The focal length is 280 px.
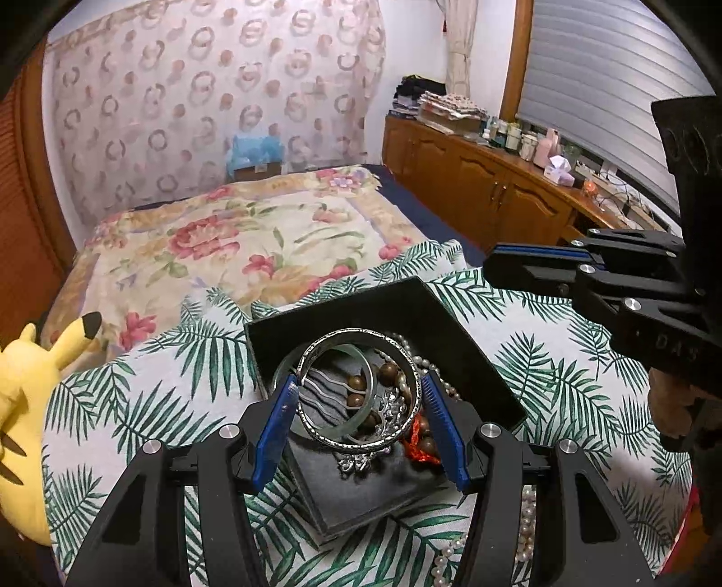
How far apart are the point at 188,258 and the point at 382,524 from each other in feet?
2.795

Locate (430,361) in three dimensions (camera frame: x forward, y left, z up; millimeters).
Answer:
(206, -53, -41)

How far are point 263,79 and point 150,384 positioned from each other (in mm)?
1872

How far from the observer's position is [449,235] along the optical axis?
36.36 inches

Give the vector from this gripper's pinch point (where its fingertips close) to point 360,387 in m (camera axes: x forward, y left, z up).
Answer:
(0.052, 0.000, -0.019)

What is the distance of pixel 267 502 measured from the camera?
0.134 m

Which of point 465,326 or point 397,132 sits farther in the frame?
point 397,132

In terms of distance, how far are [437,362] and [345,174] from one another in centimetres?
120.9

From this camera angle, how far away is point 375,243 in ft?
2.726

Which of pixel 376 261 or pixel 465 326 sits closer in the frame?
pixel 465 326

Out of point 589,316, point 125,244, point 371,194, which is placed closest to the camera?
point 589,316

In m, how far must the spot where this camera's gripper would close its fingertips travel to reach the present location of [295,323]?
0.065

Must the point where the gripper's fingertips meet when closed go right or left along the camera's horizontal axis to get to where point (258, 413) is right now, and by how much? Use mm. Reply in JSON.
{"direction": "left", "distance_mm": 35}

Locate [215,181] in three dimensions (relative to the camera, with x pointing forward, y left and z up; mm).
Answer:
(1538, 972, 846)

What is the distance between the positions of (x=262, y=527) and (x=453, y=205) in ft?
5.500

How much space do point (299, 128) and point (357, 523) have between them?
6.542 ft

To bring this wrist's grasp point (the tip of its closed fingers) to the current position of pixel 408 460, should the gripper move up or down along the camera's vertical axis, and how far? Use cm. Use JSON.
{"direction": "down", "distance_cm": 6.6}

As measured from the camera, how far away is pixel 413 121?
157.0 cm

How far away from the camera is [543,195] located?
960 millimetres

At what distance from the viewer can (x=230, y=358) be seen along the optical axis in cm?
20.2

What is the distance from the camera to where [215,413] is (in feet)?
0.556

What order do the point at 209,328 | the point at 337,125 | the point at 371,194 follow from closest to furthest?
the point at 209,328, the point at 371,194, the point at 337,125

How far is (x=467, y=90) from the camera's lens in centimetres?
138.7

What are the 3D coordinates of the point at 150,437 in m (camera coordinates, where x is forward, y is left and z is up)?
(0.145, 0.155, -0.096)

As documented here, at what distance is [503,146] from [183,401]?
1.830m

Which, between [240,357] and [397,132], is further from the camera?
[397,132]

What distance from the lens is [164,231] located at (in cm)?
82.7
